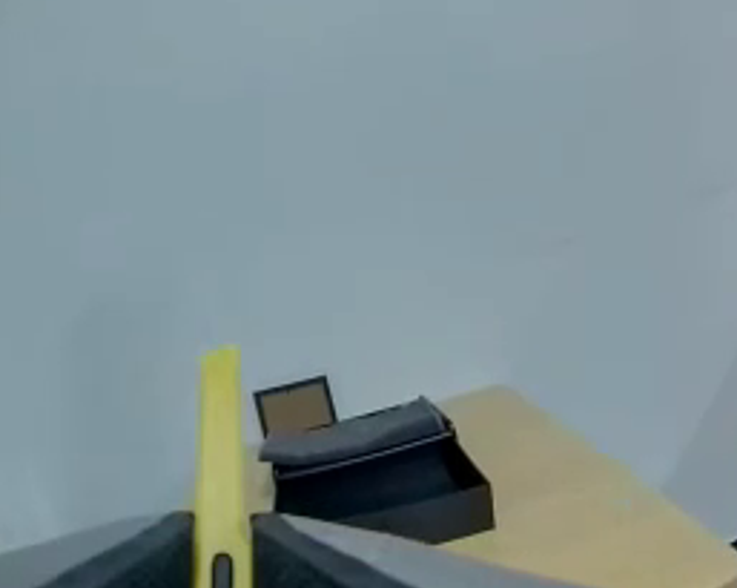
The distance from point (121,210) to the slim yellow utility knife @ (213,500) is eighty-seven centimetres.
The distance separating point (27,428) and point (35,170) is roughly sixty-two centimetres.
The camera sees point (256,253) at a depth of eighty-three centimetres.
